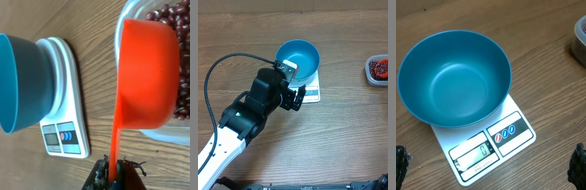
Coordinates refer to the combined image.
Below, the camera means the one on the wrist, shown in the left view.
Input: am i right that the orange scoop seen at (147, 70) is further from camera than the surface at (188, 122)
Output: No.
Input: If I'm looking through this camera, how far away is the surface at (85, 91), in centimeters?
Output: 37.5 centimeters.
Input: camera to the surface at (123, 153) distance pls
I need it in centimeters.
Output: 30.4 centimeters.
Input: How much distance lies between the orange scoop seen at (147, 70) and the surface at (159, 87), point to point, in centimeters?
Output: 1.0 centimeters.
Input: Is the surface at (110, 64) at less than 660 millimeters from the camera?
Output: Yes.
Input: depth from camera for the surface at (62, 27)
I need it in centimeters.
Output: 43.2 centimeters.
